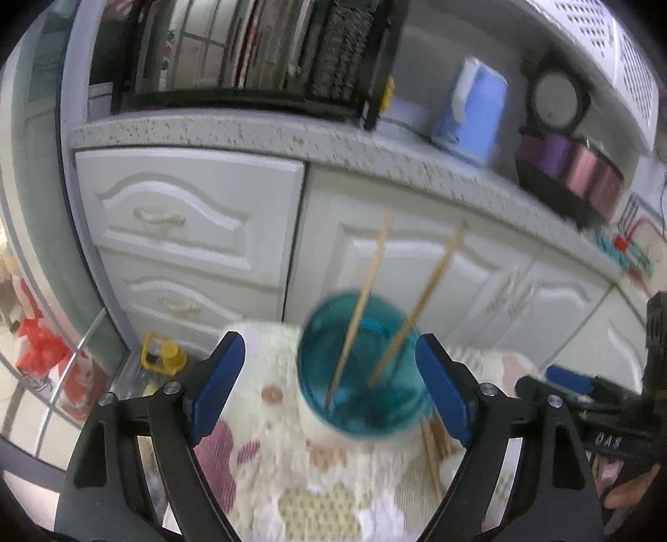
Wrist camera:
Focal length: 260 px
> distance the kettle at 471,108 and the patterned cloth at 259,459
(in cm) Just the number.
69.6
> In terms of distance to the camera, which is greater: the white cabinets at 188,217 or the kettle at 471,108?
kettle
> Report the depth value at the point at 303,472. (in cm) Just the number.
20.5
